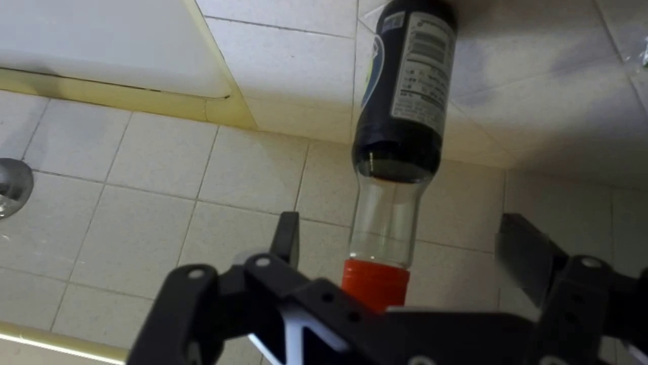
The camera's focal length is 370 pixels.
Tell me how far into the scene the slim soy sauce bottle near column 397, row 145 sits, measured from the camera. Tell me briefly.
About 0.175 m from the camera.

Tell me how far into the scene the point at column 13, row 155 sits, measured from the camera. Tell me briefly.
About 0.426 m from the camera.

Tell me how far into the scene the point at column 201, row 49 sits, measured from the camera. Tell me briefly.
About 0.342 m from the camera.

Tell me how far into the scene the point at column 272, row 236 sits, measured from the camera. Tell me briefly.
About 0.385 m from the camera.

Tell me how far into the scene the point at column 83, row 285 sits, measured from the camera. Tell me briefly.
About 0.378 m from the camera.

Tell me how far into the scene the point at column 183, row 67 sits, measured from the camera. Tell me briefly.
About 0.378 m from the camera.

